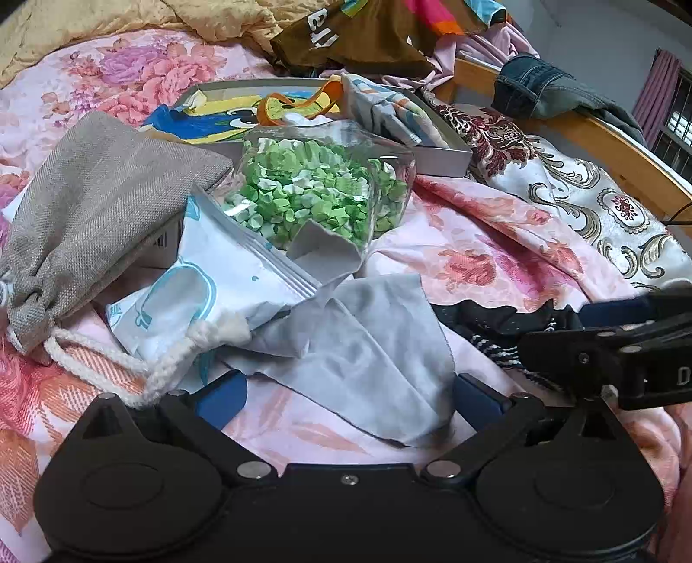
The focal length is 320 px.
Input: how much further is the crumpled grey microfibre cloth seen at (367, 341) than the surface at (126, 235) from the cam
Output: About 5.3 centimetres
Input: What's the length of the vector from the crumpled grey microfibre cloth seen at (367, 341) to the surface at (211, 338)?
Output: About 8.6 centimetres
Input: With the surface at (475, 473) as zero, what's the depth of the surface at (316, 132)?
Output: About 19.5 centimetres
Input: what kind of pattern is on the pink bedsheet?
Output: floral print
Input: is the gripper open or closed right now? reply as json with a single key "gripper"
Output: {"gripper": "open"}
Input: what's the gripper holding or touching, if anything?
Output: it isn't gripping anything, though its jaws are spread on either side of a grey cloth on the bed.
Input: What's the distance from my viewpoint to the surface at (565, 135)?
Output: About 39.2 centimetres
